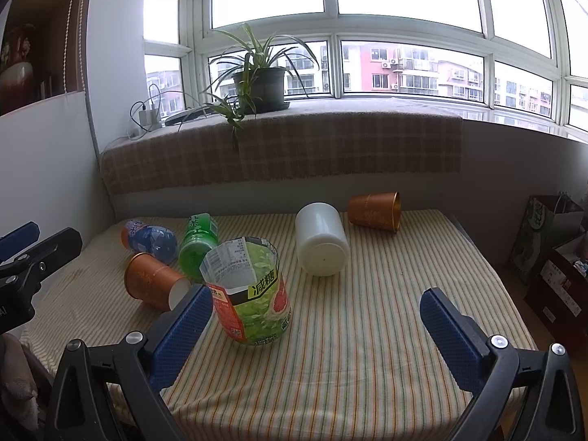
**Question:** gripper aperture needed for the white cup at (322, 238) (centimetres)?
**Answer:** 6.8

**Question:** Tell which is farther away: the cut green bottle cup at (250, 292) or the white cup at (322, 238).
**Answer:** white cup

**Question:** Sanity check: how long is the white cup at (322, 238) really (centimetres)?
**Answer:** 11.3

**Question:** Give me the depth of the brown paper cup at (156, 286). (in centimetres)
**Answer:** 26.1

